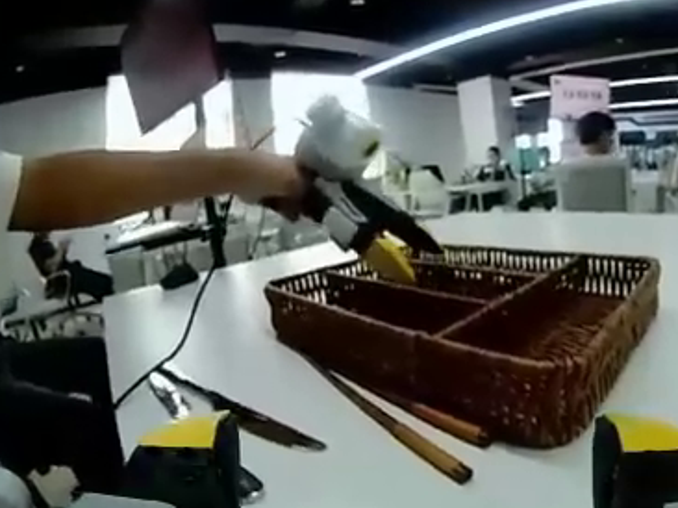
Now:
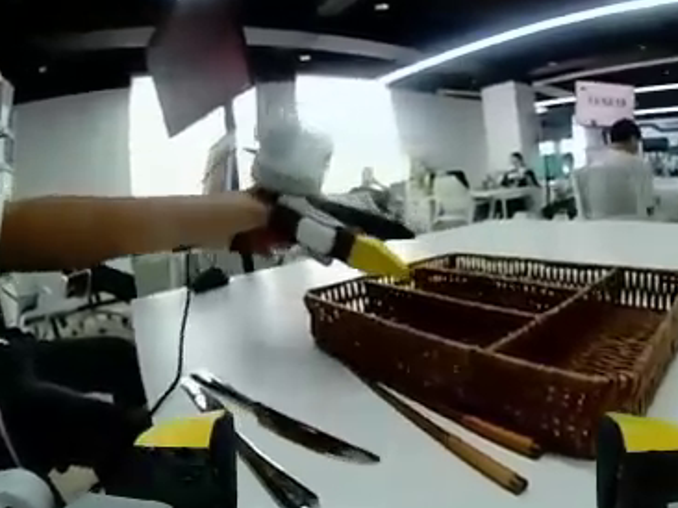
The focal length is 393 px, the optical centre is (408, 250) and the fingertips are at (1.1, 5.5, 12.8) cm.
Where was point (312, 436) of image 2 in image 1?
[263, 424]
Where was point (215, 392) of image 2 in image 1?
[179, 385]
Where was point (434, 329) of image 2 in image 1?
[388, 317]
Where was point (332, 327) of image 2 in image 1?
[287, 317]
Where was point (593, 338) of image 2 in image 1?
[553, 325]
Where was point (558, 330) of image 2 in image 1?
[512, 317]
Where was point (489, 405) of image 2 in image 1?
[439, 392]
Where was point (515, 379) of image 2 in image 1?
[462, 365]
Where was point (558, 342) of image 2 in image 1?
[512, 328]
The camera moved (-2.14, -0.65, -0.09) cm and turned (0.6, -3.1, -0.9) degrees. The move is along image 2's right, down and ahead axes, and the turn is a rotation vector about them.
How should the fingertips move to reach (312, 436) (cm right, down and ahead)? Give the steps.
In image 1: (263, 424)
Lens distortion: too large to triangulate
Depth by eye ≈ 23.5 cm
Right of the camera ≈ -6.4 cm
Down from the camera ≈ 12.4 cm
Offset = (right, down, depth) - fingertips = (-6.4, 12.4, 23.5) - (1.1, 5.5, 12.8) = (-7.5, 6.9, 10.7) cm
Between the fingers? no
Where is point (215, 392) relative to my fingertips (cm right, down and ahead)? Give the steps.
In image 1: (179, 385)
Lens distortion: too large to triangulate
Depth by eye ≈ 30.1 cm
Right of the camera ≈ -17.1 cm
Down from the camera ≈ 12.6 cm
Offset = (right, down, depth) - fingertips = (-17.1, 12.6, 30.1) - (1.1, 5.5, 12.8) = (-18.2, 7.1, 17.3) cm
Between the fingers? no
